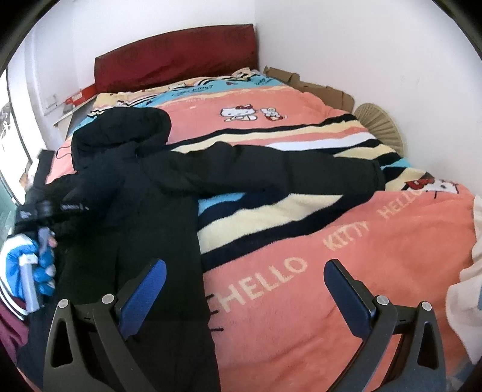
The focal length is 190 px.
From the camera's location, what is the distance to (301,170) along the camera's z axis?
32.1 cm

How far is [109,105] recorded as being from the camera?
1014mm

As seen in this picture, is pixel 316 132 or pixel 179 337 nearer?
pixel 179 337

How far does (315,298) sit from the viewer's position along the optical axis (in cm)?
17.8

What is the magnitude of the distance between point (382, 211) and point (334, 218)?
0.299 ft

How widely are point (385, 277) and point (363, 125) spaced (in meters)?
0.585

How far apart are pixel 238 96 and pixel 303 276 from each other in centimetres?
89.9

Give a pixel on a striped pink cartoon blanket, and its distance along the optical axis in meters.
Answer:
(331, 241), 0.235 meters

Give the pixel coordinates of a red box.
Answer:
[78, 96]

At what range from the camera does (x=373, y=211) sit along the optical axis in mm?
258

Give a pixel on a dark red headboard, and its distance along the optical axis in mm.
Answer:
(174, 57), 1080 mm

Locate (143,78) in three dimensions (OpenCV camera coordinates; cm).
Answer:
(-83.0, -104.8, 111.2)

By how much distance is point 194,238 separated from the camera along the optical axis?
23.4 centimetres

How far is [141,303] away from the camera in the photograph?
0.073 m

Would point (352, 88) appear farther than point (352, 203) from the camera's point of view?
Yes

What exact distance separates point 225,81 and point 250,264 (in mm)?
1238

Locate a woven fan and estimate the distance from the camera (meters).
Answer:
[379, 124], 0.461 meters

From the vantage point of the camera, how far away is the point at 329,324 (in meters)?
0.158

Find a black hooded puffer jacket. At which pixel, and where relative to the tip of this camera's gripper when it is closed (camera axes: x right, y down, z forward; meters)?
(151,196), offset (-0.177, -0.055, 0.192)

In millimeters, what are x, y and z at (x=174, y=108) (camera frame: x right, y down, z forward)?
(-344, -477, 775)

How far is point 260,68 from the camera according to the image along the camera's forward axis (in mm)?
1309
